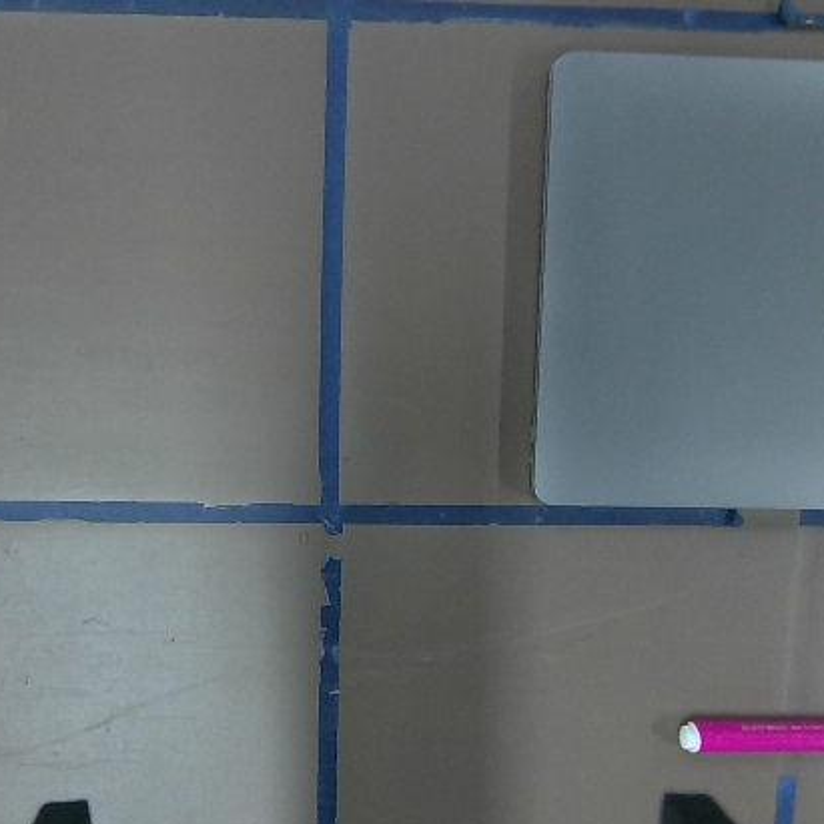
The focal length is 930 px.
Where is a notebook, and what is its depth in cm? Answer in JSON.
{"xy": [734, 279], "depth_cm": 44.6}
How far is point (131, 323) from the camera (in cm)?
44.3
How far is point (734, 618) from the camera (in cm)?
47.2
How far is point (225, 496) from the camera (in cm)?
45.3
